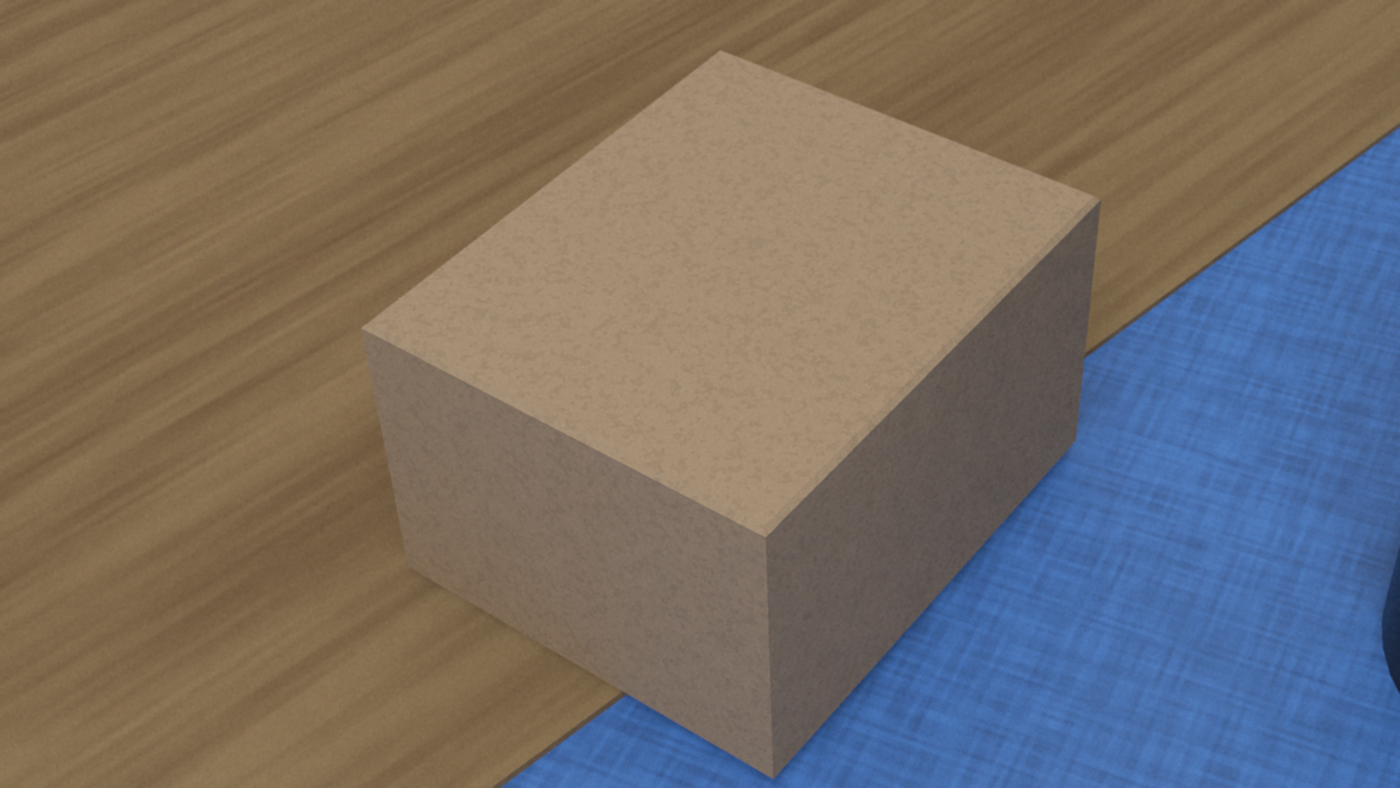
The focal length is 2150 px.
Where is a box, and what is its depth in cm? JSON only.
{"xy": [737, 396], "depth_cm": 27.2}
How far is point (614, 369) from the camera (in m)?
0.28
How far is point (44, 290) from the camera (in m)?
0.37
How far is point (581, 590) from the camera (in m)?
0.29
